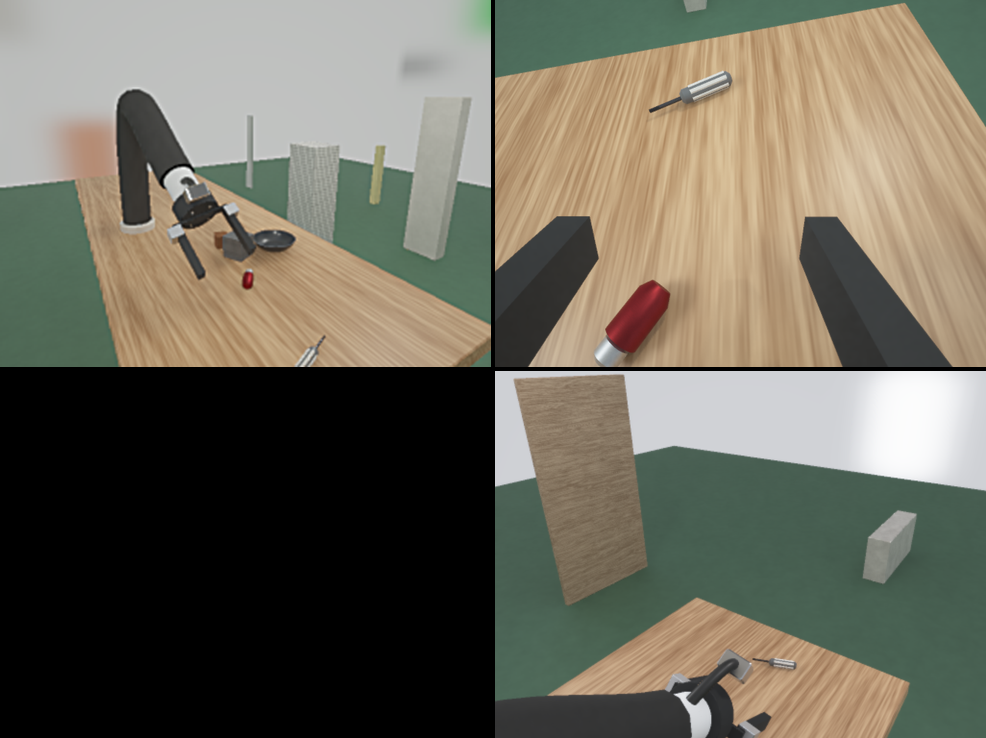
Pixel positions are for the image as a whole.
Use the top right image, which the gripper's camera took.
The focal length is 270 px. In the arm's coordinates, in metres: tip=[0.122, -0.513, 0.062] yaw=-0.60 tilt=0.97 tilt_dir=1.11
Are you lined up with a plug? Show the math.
Plug: pixel (632, 324)
Where the gripper would land if lowered vertically: (729, 276)
Offset right in the image ≈ -0.050 m
Offset up in the image ≈ -0.028 m
Image right, in the arm's axes = (cos(yaw), sin(yaw)) = (cos(-0.60), sin(-0.60)) = (0.825, -0.565)
Image up, in the arm's axes = (-sin(yaw), cos(yaw)) = (0.565, 0.825)
Move = offset right × image right + offset up × image up = -0.050 × (0.825, -0.565) + (-0.028) × (0.565, 0.825) = (-0.057, 0.005) m
Goal = tip + move = (0.122, -0.513) + (-0.057, 0.005) = (0.065, -0.508) m
Distance to move = √((-0.057)² + 0.005²) = 0.057 m
Lined up (within 0.02 m)? 0.057 ≥ 0.02, so no
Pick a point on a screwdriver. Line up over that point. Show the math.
Screwdriver: pixel (700, 89)
Where the gripper would land if lowered vertically: (729, 276)
Offset right in the image ≈ -0.022 m
Offset up in the image ≈ 0.165 m
Image right, in the arm's axes = (cos(yaw), sin(yaw)) = (cos(-0.60), sin(-0.60)) = (0.825, -0.565)
Image up, in the arm's axes = (-sin(yaw), cos(yaw)) = (0.565, 0.825)
Move = offset right × image right + offset up × image up = -0.022 × (0.825, -0.565) + 0.165 × (0.565, 0.825) = (0.075, 0.149) m
Goal = tip + move = (0.122, -0.513) + (0.075, 0.149) = (0.197, -0.364) m
Distance to move = √(0.075² + 0.149²) = 0.167 m
Already lined up (within 0.02 m)? 0.167 ≥ 0.02, so no
